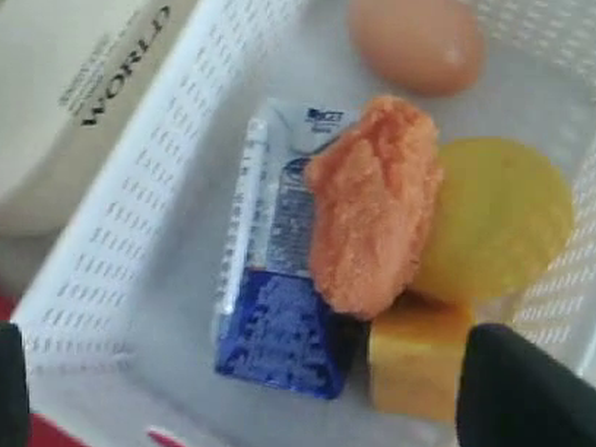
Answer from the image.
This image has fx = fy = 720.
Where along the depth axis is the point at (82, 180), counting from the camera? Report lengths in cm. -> 27cm
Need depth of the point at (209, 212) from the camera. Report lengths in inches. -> 12in
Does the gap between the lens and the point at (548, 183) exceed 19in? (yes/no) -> No
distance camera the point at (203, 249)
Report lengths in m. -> 0.30m
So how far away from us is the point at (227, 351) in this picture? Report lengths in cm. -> 24cm
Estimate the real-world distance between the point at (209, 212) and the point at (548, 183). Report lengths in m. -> 0.13m
